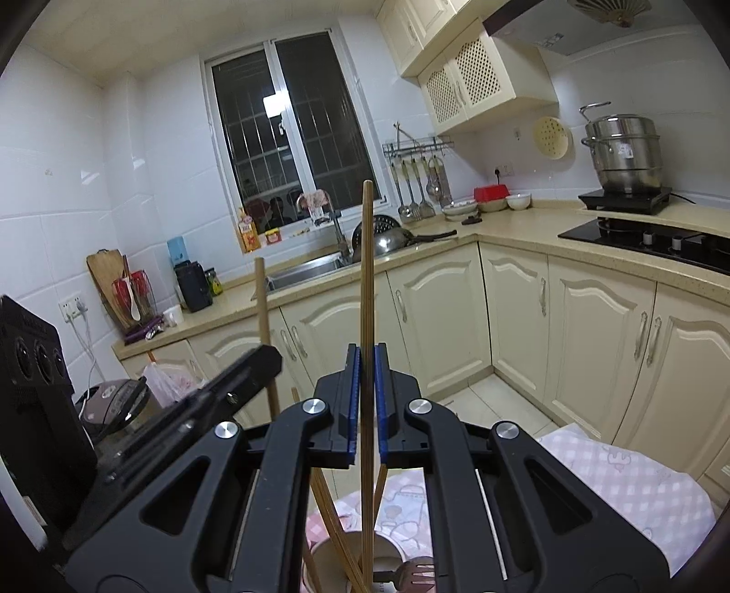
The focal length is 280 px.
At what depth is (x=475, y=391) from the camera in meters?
1.302

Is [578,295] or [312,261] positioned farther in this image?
[312,261]

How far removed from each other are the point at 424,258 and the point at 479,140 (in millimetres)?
1101

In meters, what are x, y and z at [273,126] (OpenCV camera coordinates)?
(-0.563, -0.926, 1.439)

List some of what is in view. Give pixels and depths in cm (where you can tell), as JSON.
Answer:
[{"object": "metal fork", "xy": [413, 570]}, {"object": "pink cup", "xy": [333, 554]}, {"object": "cream cabinets", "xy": [429, 315], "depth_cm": 117.2}, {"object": "pink checked cloth", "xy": [630, 484]}]

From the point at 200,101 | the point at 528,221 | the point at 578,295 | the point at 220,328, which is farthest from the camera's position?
the point at 200,101

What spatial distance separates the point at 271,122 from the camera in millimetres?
1429

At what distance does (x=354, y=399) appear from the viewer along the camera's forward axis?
0.274 ft

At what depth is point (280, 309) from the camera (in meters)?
1.020

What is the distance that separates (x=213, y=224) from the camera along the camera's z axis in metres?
1.387

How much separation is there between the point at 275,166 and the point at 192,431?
167.7cm

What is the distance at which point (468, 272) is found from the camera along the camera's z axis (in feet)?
3.838

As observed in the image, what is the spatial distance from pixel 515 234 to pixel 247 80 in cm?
174.2

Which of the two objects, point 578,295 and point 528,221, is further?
point 528,221

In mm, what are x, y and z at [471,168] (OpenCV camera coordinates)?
(686, -740, 1665)

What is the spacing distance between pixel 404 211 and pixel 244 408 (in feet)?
4.434

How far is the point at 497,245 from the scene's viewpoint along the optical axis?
101.7 centimetres

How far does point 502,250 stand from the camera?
996mm
